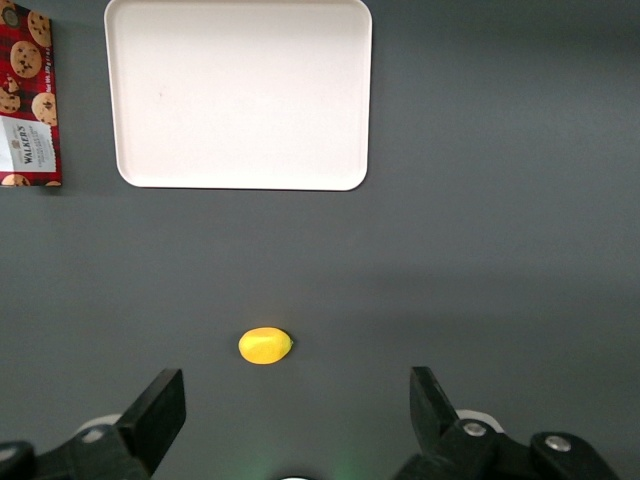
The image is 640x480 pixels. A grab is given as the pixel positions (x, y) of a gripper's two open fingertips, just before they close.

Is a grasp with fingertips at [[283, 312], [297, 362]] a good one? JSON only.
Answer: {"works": false, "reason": "slips"}

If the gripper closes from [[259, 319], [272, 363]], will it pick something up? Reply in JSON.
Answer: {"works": true}

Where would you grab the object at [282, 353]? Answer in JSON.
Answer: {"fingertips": [[265, 317], [276, 365]]}

